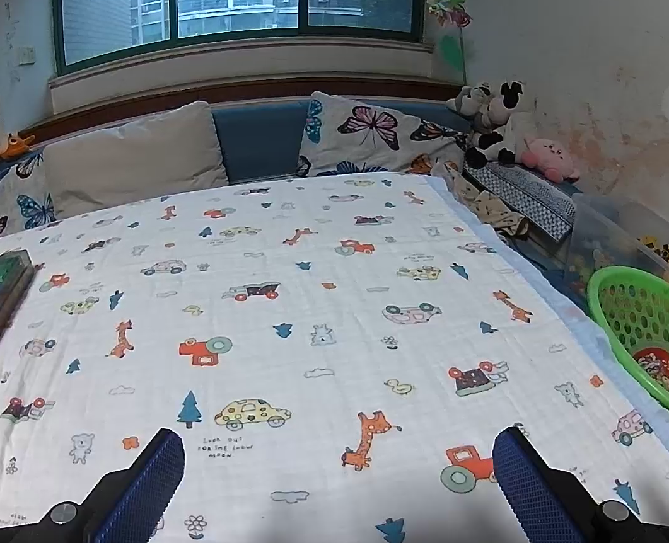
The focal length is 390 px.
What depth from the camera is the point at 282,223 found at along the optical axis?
504mm

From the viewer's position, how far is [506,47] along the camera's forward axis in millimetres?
1348

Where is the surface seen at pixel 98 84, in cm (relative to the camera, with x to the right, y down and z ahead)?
(-119.1, -100.5, 155.6)

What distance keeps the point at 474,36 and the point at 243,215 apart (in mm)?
1649

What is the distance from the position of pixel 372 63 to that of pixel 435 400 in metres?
2.07

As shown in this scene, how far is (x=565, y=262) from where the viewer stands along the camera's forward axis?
1009mm

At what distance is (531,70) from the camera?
1.25 m

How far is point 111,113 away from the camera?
133.0 centimetres

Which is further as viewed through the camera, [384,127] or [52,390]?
[384,127]

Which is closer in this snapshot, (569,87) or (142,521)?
(142,521)

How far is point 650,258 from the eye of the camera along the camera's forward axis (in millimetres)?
648

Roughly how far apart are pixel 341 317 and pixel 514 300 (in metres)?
0.18

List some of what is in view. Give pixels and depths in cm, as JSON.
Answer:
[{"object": "patterned tablecloth", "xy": [274, 336], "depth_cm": 31.7}, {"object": "red can", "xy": [655, 365], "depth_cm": 34.7}]

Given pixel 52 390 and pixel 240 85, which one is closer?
pixel 52 390

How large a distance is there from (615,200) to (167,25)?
218.6 cm

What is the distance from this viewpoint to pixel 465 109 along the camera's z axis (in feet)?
4.61

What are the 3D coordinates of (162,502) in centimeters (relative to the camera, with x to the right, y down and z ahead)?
(-4.6, 6.0, 8.2)

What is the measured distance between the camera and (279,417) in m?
0.25
